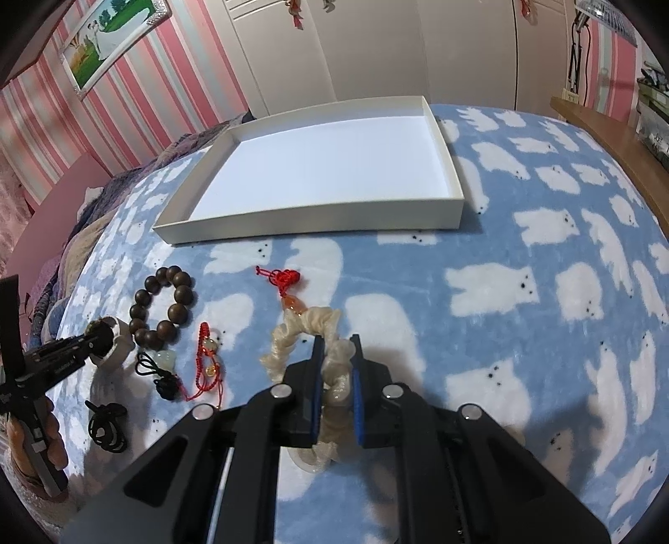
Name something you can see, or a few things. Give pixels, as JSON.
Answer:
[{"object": "red cord", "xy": [286, 277]}]

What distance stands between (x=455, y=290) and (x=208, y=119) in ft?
6.808

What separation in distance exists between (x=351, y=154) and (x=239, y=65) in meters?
0.986

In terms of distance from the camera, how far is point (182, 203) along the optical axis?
29.5 cm

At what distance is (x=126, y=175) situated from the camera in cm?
146.0

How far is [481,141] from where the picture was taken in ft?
0.841

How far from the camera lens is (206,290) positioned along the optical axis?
0.222 meters

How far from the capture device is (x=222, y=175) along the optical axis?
338mm

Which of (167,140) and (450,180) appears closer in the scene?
(450,180)

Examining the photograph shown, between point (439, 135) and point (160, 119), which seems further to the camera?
point (160, 119)

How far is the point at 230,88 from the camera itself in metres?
1.317

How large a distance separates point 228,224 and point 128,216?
347 millimetres

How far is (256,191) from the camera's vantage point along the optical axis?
28.9 cm

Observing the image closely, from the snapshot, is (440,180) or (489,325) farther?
(440,180)

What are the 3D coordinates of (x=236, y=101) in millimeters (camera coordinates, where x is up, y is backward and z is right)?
(1218, -1407, -692)

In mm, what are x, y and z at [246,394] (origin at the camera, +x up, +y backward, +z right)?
(-84, -159, -62)

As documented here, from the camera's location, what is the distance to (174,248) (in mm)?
275

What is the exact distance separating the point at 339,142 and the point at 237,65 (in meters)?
0.953
